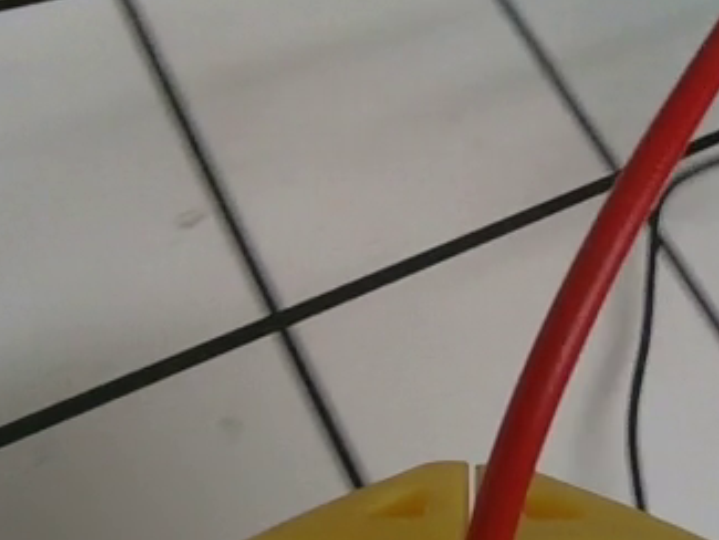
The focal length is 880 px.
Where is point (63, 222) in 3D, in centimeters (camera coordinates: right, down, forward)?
(-6.4, -1.1, 19.6)

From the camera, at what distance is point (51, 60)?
211 millimetres

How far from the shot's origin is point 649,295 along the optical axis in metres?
0.216

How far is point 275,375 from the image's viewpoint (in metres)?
0.191

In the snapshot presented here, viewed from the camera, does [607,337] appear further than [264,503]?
Yes

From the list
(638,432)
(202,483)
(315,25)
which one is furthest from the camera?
(315,25)

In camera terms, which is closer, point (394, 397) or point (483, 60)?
point (394, 397)

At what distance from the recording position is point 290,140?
0.214 meters

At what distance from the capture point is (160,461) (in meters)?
0.181

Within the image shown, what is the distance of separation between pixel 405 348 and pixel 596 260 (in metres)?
0.137

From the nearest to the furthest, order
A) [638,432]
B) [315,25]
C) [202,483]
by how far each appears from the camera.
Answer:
[202,483]
[638,432]
[315,25]

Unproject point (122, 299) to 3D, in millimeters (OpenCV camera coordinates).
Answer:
(-49, 6, 192)

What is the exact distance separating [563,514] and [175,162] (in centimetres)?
14.8

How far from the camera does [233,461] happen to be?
0.600 ft

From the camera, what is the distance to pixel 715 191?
232mm

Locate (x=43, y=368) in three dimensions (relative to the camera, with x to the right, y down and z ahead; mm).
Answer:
(-62, 19, 183)

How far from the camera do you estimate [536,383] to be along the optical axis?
2.48 inches

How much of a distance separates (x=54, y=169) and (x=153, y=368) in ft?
0.169

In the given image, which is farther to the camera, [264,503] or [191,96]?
[191,96]

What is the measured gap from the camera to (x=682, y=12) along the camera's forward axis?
258mm

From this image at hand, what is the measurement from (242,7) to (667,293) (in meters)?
0.132

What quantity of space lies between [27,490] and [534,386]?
0.138 m

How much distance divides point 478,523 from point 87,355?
0.137m
